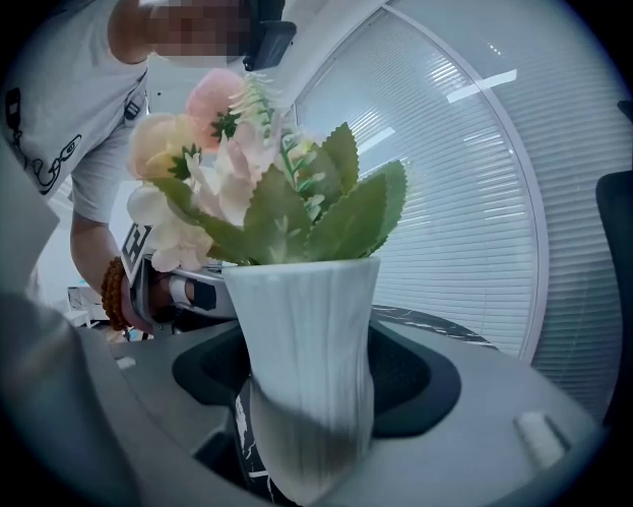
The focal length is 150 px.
**Question:** Which is at a greater distance from the camera, the surface at (x=441, y=310) or the surface at (x=320, y=115)?
[A] the surface at (x=320, y=115)
[B] the surface at (x=441, y=310)
**Answer:** [A]

**Question:** what's the real distance the surface at (x=435, y=171) to the surface at (x=442, y=265)
[A] 834 millimetres
[B] 384 millimetres
**Answer:** [B]

**Question:** How far is the surface at (x=429, y=243) located from the surface at (x=445, y=265)?
[A] 104 millimetres
[B] 428 millimetres
[C] 211 millimetres
[D] 51 millimetres
**Answer:** [A]

**Question:** please estimate depth for the surface at (x=442, y=265)
[A] 721 millimetres
[B] 478 millimetres
[C] 317 millimetres
[D] 210 millimetres
**Answer:** [B]

**Question:** Distance, the surface at (x=441, y=310) to the surface at (x=432, y=307)?
[A] 19 millimetres
[B] 71 millimetres
[C] 136 millimetres
[D] 37 millimetres
**Answer:** [D]

**Question:** Estimate how far from the lens the surface at (x=445, y=265) is.
[A] 835 millimetres
[B] 265 millimetres
[C] 150 millimetres
[D] 471 millimetres
**Answer:** [D]

